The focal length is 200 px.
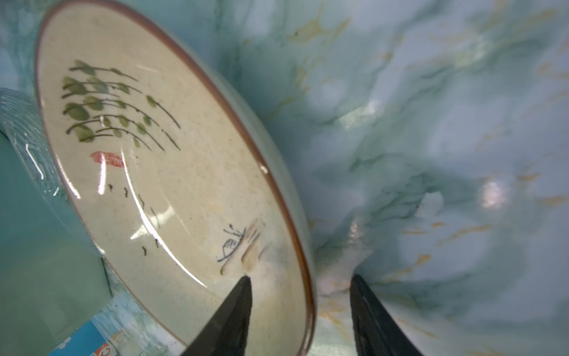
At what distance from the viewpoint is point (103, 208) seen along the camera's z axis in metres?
0.133

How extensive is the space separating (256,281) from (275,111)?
9.2 cm

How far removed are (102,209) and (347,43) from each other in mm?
174

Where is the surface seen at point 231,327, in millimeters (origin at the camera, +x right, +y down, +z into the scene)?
(-23, 51, 71)

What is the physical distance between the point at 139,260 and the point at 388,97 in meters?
0.177

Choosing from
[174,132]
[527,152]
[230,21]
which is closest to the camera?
[527,152]

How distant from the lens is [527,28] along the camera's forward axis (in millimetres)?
47

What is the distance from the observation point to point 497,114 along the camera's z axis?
0.055m

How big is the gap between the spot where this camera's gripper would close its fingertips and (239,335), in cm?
3.0

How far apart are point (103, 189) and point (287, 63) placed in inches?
5.64

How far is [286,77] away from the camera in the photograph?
75 millimetres

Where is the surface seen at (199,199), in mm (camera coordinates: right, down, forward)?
(-54, 13, 111)

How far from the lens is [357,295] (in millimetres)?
78

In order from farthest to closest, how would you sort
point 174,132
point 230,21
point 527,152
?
point 174,132 > point 230,21 > point 527,152

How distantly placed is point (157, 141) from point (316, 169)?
0.087 m

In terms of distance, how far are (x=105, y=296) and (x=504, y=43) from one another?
473mm

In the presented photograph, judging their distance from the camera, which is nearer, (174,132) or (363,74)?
(363,74)

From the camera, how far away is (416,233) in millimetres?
74

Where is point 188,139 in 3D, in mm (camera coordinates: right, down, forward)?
(-52, -16, 96)

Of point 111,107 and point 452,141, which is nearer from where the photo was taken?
point 452,141

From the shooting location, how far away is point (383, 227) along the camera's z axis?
0.078 metres

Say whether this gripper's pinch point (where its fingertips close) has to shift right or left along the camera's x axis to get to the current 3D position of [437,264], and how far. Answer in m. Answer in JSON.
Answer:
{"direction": "right", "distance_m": 0.053}

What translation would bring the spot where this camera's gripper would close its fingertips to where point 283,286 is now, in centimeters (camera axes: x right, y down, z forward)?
(-0.7, 0.6, 1.2)

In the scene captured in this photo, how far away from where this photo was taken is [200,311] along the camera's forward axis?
131 millimetres

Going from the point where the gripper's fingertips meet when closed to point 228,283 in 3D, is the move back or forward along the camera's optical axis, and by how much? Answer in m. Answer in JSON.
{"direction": "forward", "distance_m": 0.031}

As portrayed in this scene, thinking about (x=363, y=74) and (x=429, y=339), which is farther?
(x=429, y=339)

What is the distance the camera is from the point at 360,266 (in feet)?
0.291
